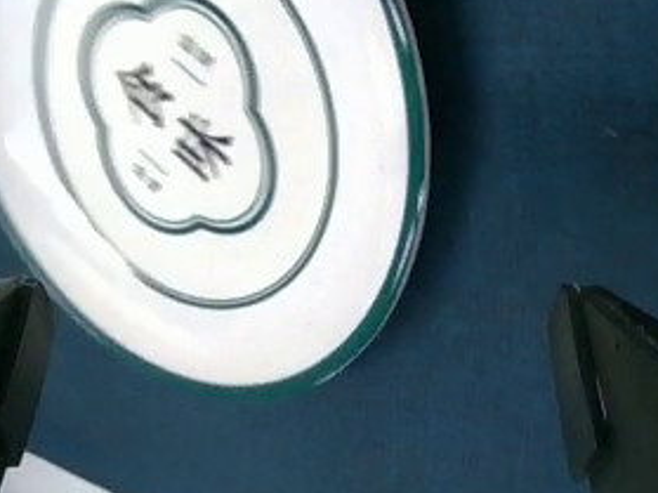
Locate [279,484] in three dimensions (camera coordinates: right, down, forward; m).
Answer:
(-0.016, 0.077, 0.306)

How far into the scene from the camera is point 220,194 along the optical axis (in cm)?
26.9

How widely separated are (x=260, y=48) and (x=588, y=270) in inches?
3.97

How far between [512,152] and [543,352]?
5.1cm

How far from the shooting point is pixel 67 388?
1.184 feet

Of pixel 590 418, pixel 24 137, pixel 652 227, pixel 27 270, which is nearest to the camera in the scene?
pixel 590 418

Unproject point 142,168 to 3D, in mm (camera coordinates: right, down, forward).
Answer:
(-58, -24, 286)

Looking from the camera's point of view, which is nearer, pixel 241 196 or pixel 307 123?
pixel 307 123

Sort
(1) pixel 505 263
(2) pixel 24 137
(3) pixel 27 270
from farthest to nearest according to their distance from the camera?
1. (3) pixel 27 270
2. (2) pixel 24 137
3. (1) pixel 505 263

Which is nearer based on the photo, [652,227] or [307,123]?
[652,227]

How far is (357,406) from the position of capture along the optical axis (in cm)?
27.3

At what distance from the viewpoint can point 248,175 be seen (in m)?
0.260

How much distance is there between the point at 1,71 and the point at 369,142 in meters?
0.145

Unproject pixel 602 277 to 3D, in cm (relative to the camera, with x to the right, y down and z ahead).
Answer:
(6.3, 0.7, 21.2)

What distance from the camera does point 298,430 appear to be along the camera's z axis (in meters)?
0.292

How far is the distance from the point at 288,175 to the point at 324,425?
81 mm

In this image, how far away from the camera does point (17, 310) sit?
14.5 centimetres

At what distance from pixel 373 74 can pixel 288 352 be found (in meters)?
0.089

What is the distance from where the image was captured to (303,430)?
0.291 meters

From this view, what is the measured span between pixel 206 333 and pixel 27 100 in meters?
0.100

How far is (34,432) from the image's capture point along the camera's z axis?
0.389 meters

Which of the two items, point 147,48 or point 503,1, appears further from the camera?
point 147,48

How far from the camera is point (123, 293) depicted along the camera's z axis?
306 mm
